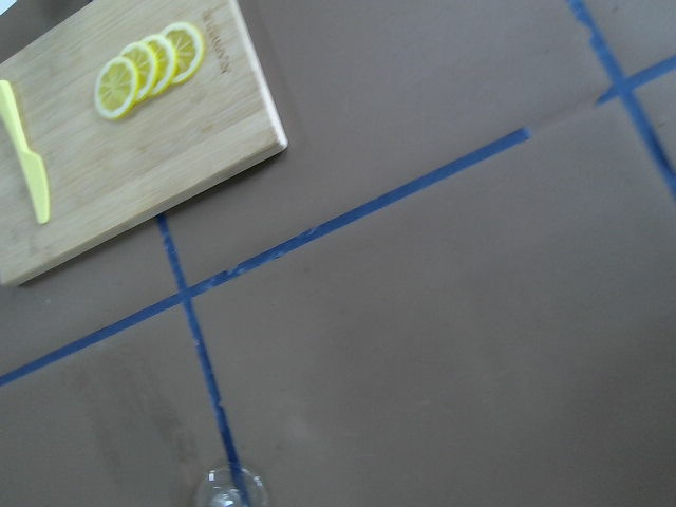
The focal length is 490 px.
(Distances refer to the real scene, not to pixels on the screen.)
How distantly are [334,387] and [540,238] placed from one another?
200 millimetres

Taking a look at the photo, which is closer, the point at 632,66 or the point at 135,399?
the point at 632,66

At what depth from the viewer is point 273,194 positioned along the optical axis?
1.435 feet

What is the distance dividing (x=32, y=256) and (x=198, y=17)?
11.31 inches

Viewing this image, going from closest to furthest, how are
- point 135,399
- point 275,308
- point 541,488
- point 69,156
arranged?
point 541,488 < point 275,308 < point 135,399 < point 69,156

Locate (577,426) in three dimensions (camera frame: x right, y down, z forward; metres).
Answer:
(0.170, 0.124, 0.348)

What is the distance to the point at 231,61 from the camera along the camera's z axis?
446 millimetres

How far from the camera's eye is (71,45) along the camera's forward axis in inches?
19.93

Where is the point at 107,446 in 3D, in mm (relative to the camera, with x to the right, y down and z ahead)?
(-218, 183, 458)

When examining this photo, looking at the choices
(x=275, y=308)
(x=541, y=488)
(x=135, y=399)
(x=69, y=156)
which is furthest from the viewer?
(x=69, y=156)

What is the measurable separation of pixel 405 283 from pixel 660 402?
7.67 inches

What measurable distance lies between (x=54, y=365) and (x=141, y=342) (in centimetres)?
10.5

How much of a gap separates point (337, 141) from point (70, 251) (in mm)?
285

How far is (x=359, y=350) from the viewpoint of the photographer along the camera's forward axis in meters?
0.399

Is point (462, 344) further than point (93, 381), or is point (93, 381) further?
point (93, 381)

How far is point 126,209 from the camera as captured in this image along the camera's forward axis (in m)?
0.462

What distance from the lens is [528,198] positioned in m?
0.375

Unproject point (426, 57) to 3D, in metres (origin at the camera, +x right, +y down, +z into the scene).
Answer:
(0.073, -0.164, 0.411)

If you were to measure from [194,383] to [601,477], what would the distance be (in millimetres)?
330

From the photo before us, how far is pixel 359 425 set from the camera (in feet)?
1.287

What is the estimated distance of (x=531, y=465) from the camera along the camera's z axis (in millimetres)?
354

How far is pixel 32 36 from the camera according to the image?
1.768ft

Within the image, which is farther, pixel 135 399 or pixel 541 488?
pixel 135 399
